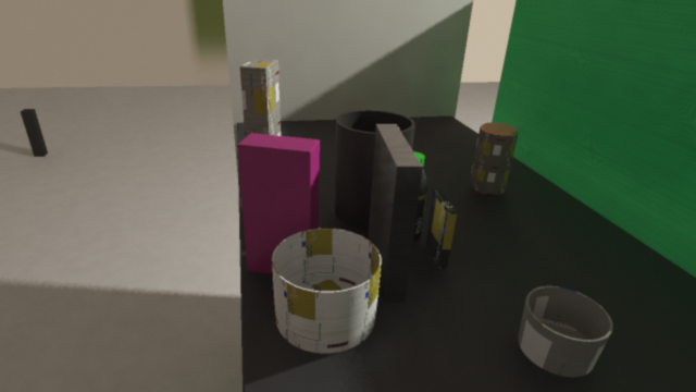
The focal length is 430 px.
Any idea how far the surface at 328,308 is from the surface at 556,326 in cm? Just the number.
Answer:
26.4
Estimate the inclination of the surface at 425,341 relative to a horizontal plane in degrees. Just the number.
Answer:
0
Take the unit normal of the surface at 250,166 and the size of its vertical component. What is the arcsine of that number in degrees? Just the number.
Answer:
0
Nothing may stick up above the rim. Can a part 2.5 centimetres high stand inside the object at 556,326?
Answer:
yes
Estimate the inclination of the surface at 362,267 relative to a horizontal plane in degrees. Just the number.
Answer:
89
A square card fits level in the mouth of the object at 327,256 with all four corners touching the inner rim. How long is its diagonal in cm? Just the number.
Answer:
11.3
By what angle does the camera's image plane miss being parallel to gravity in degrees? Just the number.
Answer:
27
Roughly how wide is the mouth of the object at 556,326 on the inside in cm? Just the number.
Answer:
7.7
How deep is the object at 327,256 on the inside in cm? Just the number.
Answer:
7.4
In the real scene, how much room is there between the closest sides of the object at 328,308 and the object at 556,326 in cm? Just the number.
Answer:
15.5
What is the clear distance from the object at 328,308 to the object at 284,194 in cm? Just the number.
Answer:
0.8
